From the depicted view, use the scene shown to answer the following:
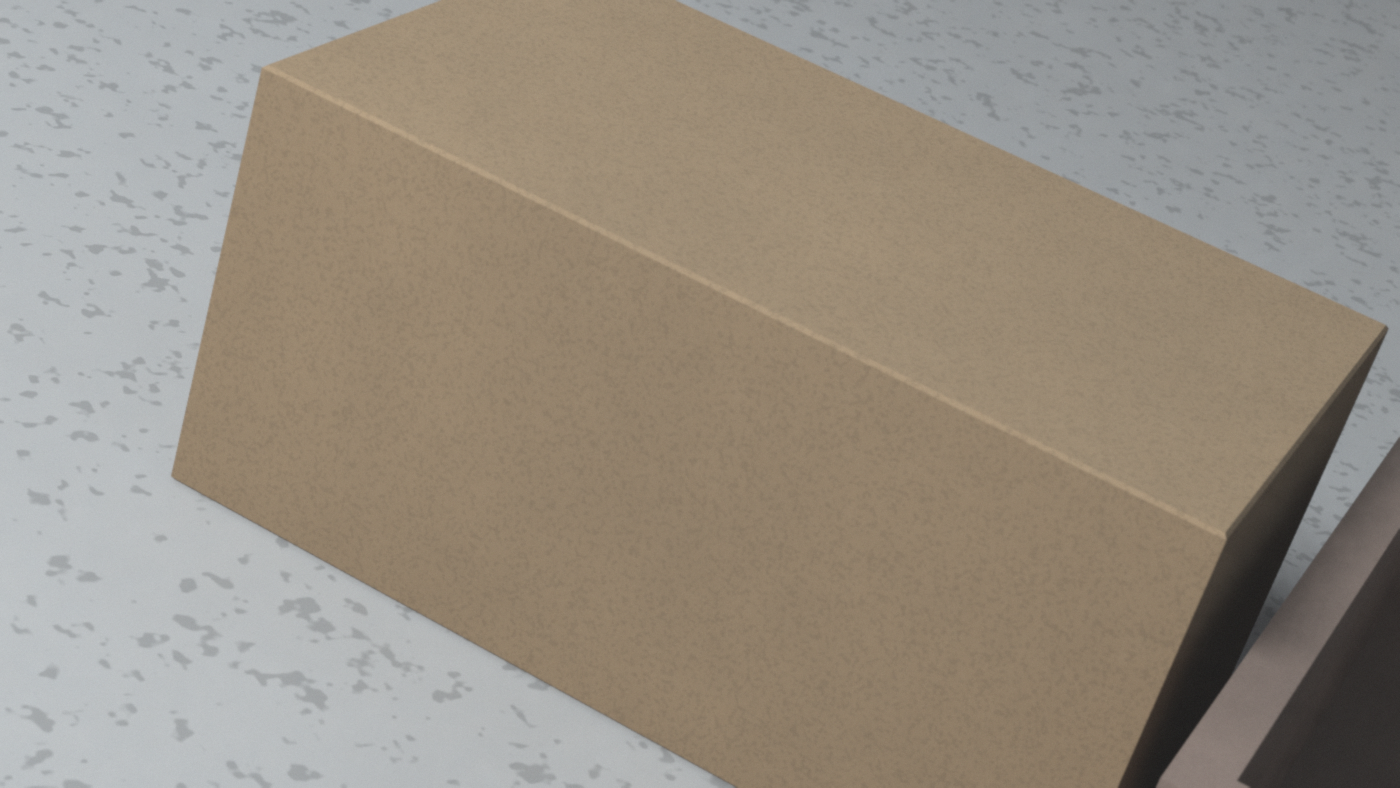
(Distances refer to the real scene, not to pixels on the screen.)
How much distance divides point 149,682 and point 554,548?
82mm

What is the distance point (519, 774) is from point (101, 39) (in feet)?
1.05

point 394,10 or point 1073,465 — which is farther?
point 394,10

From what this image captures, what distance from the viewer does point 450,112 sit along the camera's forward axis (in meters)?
0.54

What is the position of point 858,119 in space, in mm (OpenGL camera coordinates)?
(35, 60, -597)

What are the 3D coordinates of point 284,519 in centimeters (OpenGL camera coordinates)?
(-8.6, -2.6, -56.8)

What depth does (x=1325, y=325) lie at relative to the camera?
570 mm

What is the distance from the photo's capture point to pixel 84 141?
704 millimetres

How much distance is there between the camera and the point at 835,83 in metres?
0.61

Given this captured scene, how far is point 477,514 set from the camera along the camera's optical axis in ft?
1.79

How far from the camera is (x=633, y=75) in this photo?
58.3 cm

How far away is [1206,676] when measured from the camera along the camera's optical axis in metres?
0.56

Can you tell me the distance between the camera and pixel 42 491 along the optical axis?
0.56 m

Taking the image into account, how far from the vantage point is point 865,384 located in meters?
0.50

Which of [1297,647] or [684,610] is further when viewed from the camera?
[684,610]

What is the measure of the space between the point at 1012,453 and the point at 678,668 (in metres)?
0.09

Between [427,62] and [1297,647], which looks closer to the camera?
[1297,647]

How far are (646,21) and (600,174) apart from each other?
0.09m

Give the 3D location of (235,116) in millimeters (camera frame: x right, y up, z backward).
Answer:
(-126, 75, -743)

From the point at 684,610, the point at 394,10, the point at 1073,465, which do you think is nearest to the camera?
the point at 1073,465

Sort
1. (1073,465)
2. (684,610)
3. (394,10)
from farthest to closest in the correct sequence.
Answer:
(394,10) → (684,610) → (1073,465)

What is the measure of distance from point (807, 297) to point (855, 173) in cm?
6.6

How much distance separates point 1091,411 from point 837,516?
0.166 feet
